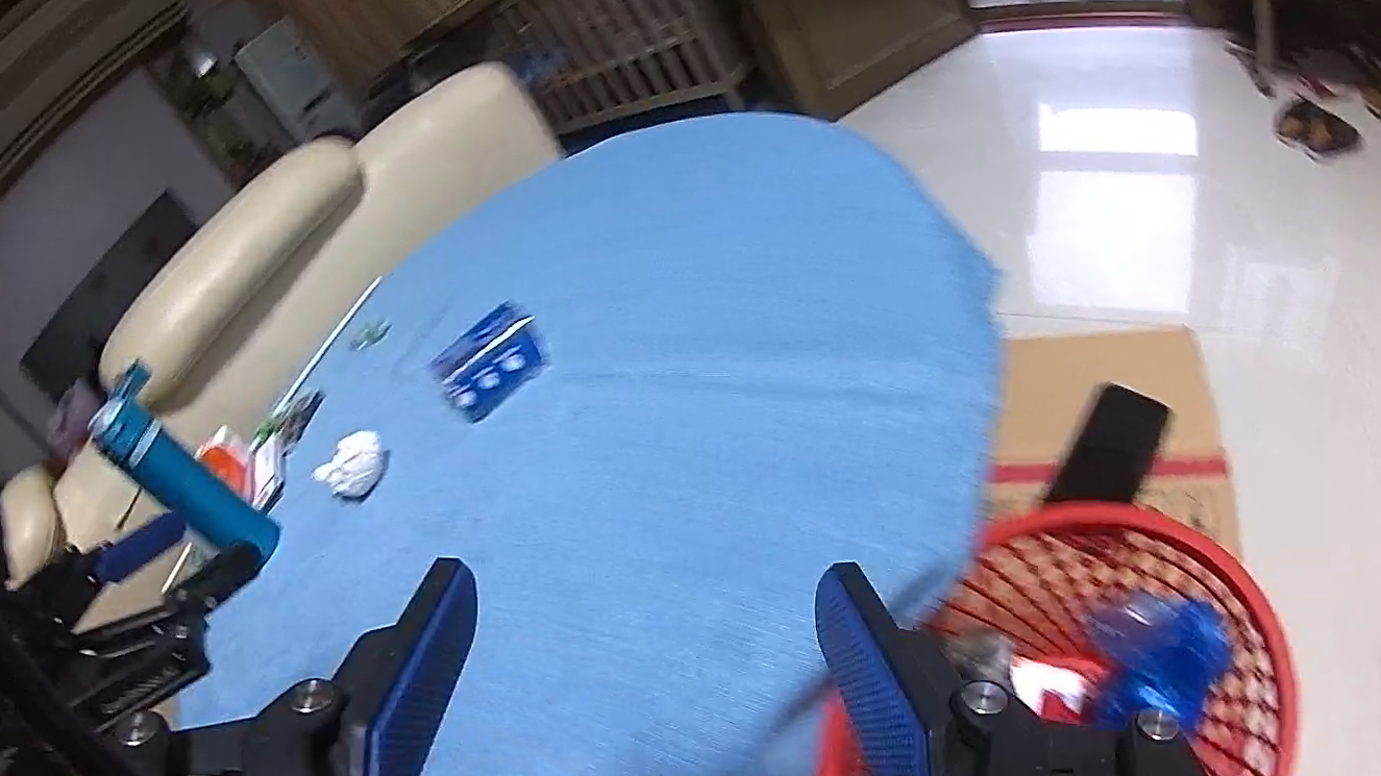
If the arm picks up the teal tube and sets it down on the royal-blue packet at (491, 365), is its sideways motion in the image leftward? No
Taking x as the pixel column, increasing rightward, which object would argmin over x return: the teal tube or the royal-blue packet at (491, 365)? The teal tube
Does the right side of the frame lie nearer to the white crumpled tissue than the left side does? No
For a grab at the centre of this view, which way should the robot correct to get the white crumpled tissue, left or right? Left
